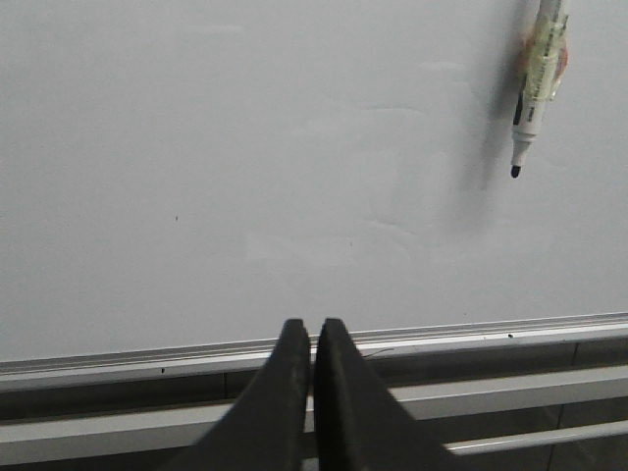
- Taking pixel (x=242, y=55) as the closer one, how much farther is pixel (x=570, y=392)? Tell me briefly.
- That's about 10.8 centimeters.
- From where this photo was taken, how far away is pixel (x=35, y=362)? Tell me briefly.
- Around 27.6 centimeters.
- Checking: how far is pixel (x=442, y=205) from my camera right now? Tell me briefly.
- Estimated at 28.8 centimeters.
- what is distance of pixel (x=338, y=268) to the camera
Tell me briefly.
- Roughly 28.9 centimeters.
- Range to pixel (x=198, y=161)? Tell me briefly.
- Depth: 25.5 centimeters.
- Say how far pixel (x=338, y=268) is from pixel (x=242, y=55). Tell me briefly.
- Around 13.1 centimeters.
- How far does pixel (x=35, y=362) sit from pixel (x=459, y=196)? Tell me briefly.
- Looks like 26.2 centimeters.
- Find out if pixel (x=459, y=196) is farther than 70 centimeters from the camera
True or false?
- false
